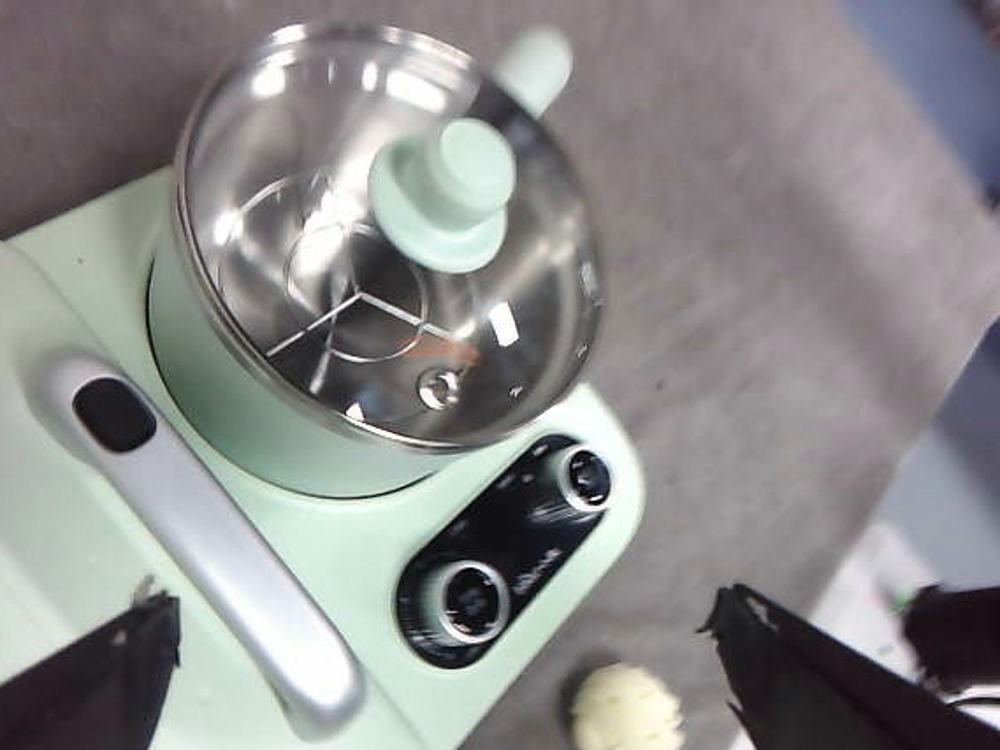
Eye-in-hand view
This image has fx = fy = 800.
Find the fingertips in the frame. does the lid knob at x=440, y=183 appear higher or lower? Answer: higher
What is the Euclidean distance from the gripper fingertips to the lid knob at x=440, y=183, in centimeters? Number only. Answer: 15.3
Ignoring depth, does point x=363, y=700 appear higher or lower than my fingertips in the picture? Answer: lower
